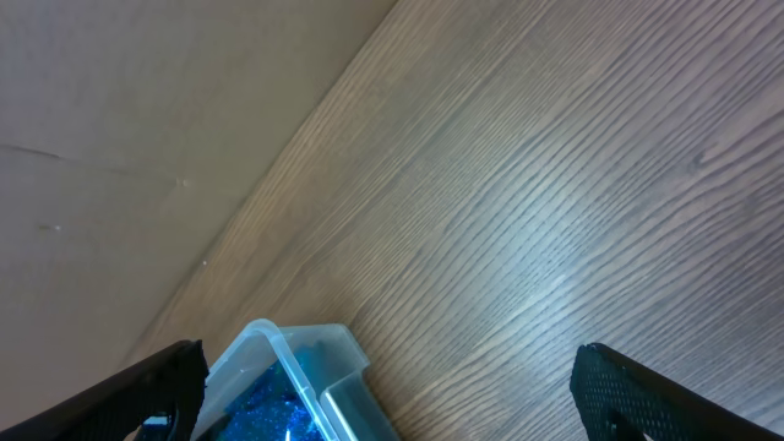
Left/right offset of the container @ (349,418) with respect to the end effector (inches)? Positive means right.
-1.6

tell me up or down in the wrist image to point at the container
down

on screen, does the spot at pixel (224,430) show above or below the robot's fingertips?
below

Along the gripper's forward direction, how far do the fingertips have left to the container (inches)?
7.9

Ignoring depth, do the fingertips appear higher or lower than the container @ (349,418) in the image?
higher

